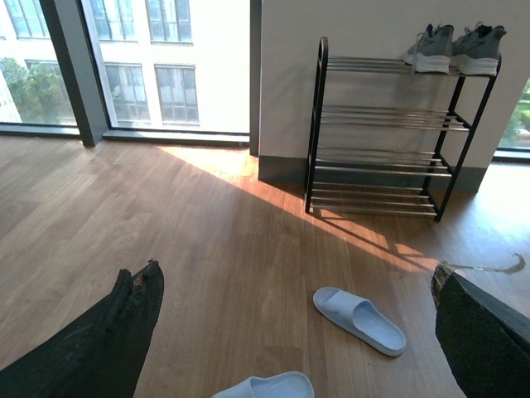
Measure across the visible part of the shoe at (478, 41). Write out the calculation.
Physical size ≈ 11.6 cm
Endpoints: (473, 74), (481, 23)
Size in the image = √((481 - 473)² + (74 - 23)²) = 52 px
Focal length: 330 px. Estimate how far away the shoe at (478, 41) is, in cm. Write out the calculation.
Distance = focal length · physical size / size in the image = 330 · 11.6 / 52 = 73.6 cm
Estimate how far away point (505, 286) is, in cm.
82.7
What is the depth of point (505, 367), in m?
0.07
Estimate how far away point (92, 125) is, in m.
1.49
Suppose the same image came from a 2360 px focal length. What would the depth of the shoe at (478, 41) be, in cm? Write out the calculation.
Distance = focal length · physical size / size in the image = 2360 · 11.6 / 52 = 526.5 cm
